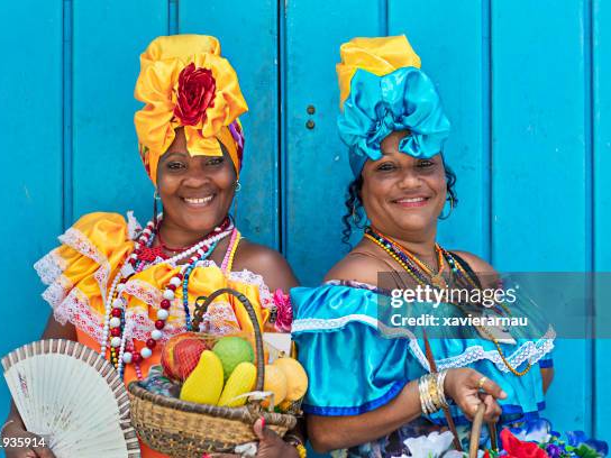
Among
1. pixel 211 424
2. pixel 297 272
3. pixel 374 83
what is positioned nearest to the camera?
pixel 211 424

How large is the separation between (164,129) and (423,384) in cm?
102

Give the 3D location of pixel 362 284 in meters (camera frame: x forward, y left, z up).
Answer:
(2.69, -0.15, -0.15)

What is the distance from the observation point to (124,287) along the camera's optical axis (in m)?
2.85

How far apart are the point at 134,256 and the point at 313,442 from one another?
760 mm

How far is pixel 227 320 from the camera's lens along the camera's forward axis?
2.79 meters

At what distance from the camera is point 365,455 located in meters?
2.70

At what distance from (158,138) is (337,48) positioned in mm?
782

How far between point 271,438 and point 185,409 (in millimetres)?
226

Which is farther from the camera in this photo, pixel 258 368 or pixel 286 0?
pixel 286 0

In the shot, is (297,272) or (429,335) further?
(297,272)

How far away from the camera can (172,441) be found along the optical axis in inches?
93.1

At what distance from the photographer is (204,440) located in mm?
2336

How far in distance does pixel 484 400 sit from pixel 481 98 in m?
1.30

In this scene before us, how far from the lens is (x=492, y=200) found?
337 centimetres

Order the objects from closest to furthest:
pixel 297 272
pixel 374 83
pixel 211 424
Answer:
1. pixel 211 424
2. pixel 374 83
3. pixel 297 272

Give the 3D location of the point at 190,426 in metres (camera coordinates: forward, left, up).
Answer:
(2.34, 0.26, -0.45)

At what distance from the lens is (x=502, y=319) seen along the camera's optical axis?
2792 millimetres

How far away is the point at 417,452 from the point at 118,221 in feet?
3.72

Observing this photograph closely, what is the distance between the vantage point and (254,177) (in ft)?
11.1

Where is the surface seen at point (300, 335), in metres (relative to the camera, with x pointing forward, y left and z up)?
(2.67, 0.01, -0.28)

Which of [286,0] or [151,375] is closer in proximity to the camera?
[151,375]

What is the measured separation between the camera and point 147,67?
2.92 m
